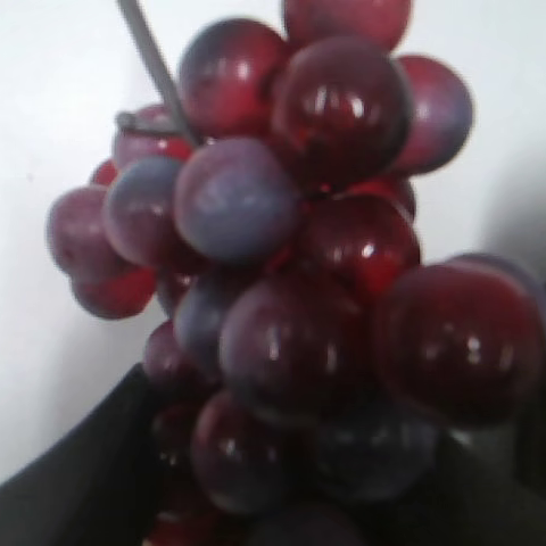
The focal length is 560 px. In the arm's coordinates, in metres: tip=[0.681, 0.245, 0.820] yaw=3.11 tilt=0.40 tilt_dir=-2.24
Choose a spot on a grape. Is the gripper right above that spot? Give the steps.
Grape: at (230, 67)
Spot straight below the gripper: (258, 407)
Gap right in the picture ≈ -0.013 m
Gap up in the picture ≈ 0.063 m
Picture right, in the arm's axes = (cos(yaw), sin(yaw)) = (cos(3.11), sin(3.11)) = (-1.000, 0.032)
Picture up, in the arm's axes = (-sin(yaw), cos(yaw)) = (-0.032, -1.000)
Move = gap right × picture right + gap up × picture up = -0.013 × (-1.000, 0.032) + 0.063 × (-0.032, -1.000) = (0.011, -0.063) m
New position = tip + move = (0.681, 0.245) + (0.011, -0.063) = (0.692, 0.182) m
Distance to move = √(0.011² + (-0.063)²) = 0.064 m
Lined up (within 0.02 m)? 0.064 ≥ 0.02, so no
